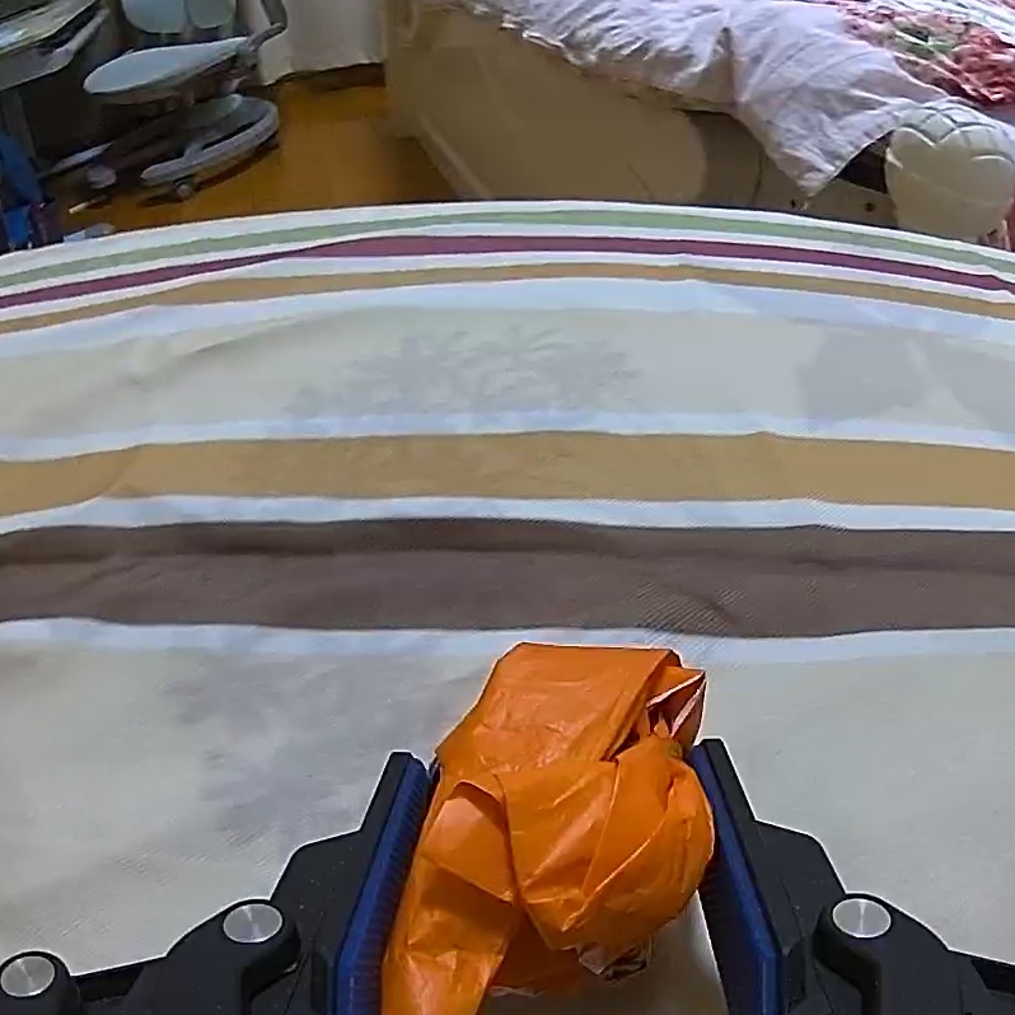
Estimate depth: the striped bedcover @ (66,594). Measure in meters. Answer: About 0.157 meters
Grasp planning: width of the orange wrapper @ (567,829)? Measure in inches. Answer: About 1.4 inches
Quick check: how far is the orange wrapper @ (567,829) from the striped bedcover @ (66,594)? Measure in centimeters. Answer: About 13.6 centimeters
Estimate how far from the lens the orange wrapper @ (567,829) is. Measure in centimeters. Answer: About 8.8 centimeters
